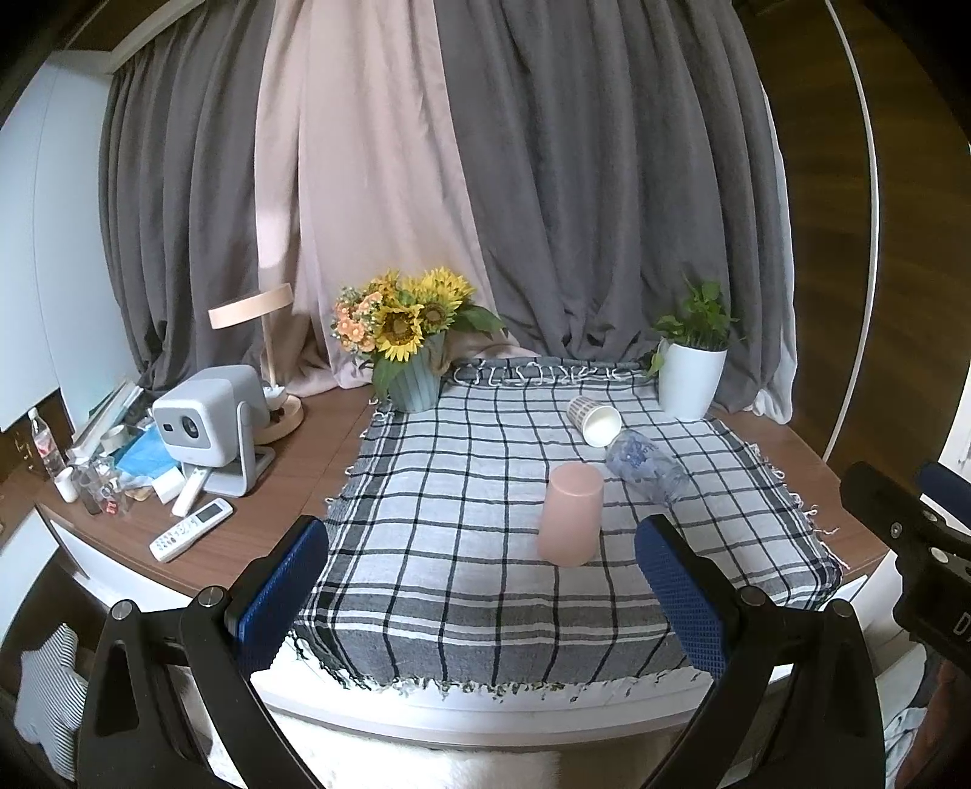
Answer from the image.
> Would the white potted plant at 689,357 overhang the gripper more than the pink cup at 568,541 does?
yes
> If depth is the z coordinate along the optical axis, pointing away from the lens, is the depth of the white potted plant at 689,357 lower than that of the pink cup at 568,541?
no
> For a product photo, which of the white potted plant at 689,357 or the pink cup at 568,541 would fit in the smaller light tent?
the pink cup
